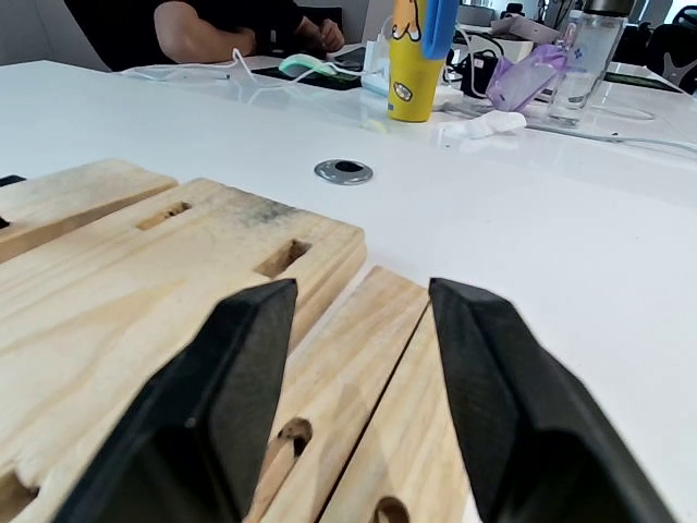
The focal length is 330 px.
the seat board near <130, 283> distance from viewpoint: 15.0 centimetres.
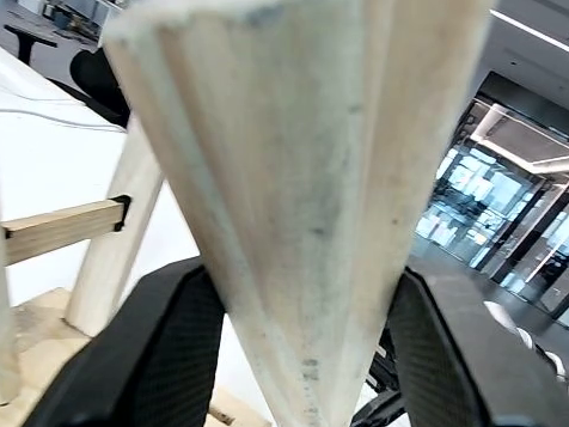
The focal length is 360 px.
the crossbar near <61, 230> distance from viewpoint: 23.5 centimetres.
